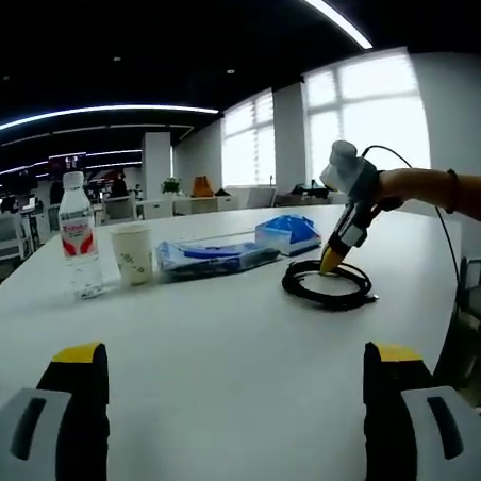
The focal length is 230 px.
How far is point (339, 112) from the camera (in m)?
2.41
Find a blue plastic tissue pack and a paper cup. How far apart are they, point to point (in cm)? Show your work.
Blue plastic tissue pack: at (293, 234), depth ≈ 46.2 cm
Paper cup: at (132, 247), depth ≈ 30.3 cm
Gap in the image plane ≈ 26.7 cm
Depth gap = 46.2 − 30.3 = 15.9 cm
Straight-line distance = √(gap in the image plane² + depth gap²) = √(26.7² + 15.9²) = 31.1 cm
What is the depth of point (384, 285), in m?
0.28
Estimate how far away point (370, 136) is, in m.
2.14
